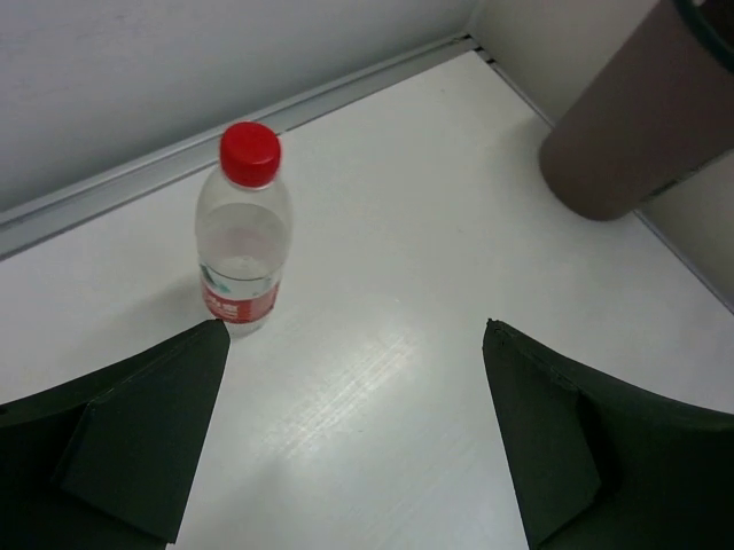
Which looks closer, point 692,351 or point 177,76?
point 177,76

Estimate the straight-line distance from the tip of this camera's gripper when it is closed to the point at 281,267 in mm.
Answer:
187

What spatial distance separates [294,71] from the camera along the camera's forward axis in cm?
55.4

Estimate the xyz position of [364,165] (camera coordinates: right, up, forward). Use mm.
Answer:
(-9, 132, 540)

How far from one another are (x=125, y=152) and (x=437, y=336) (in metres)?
0.38

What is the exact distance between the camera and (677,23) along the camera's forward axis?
1.393 ft

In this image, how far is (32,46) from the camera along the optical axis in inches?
13.19

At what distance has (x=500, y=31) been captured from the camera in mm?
735

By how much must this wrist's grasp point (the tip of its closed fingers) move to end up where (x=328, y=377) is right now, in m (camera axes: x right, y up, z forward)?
(-0.033, -0.077, 0.271)

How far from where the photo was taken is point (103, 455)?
8.3cm

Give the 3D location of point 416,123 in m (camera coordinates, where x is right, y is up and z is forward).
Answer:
(0.061, 0.203, 0.597)

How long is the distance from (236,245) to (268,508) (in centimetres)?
22.3

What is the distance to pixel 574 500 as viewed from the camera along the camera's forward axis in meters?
0.09

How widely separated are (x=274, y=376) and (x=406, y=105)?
15.77 inches

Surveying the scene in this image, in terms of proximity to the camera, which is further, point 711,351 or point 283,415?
point 711,351

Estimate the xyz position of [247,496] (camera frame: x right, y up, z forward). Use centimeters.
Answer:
(-10.0, -17.9, 36.0)

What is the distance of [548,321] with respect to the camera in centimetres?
52.3

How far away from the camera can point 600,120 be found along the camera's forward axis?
52.6cm

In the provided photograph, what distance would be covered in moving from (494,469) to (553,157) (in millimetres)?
408

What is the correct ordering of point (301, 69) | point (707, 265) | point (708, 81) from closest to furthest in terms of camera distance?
point (708, 81)
point (301, 69)
point (707, 265)

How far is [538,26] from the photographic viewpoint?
689 millimetres

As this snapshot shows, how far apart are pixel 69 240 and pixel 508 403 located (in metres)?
0.42

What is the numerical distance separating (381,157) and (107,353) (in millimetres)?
362

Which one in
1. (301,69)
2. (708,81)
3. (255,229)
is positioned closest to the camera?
(255,229)

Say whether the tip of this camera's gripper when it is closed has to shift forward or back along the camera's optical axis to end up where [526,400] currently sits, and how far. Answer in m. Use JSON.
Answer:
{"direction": "back", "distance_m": 0.040}

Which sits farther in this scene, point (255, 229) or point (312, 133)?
point (312, 133)

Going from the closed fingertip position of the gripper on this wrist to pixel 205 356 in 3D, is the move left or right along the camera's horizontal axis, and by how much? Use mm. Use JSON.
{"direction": "left", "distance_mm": 42}
